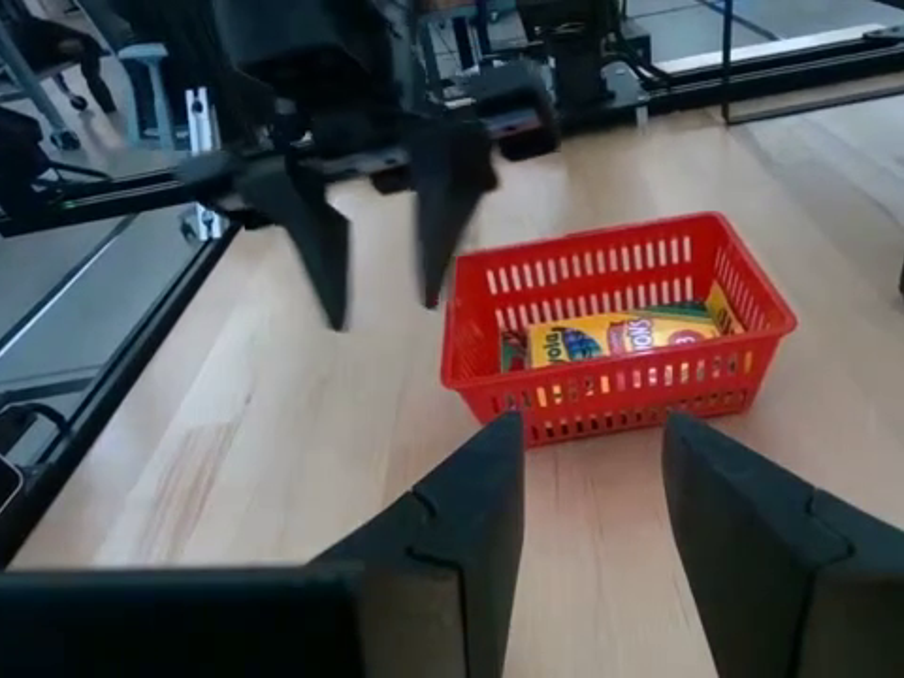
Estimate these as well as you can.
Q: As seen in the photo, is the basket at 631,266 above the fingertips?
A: yes
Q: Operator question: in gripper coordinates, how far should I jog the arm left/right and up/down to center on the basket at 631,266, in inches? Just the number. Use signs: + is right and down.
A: [+1.5, +1.2]
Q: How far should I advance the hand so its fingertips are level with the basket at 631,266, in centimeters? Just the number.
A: 24.6
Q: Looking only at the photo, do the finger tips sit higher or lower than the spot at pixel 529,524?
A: higher
